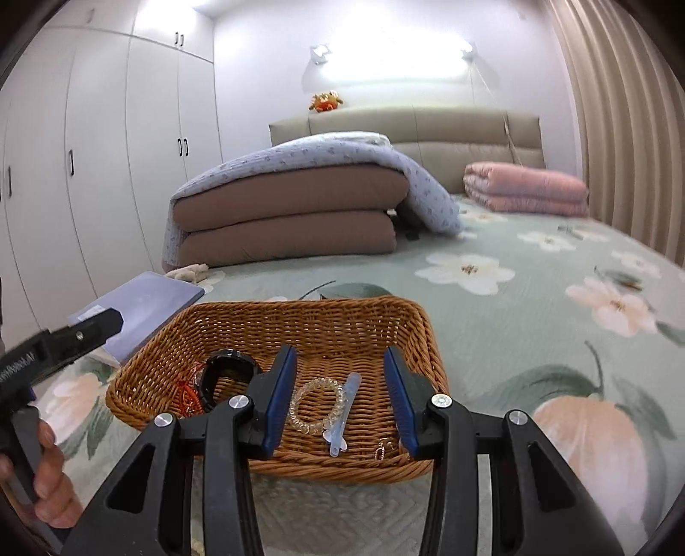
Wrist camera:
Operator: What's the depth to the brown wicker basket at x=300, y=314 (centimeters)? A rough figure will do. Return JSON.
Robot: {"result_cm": 28}
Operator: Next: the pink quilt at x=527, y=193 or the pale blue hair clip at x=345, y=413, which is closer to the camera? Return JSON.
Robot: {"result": "pale blue hair clip"}
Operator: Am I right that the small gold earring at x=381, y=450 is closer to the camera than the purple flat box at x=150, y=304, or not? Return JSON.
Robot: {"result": true}
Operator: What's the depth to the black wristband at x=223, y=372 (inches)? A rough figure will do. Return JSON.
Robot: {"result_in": 8}
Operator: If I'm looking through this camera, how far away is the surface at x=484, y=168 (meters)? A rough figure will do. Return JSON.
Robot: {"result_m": 1.00}
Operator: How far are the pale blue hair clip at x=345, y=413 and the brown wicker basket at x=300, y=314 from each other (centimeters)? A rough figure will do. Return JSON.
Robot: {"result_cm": 12}
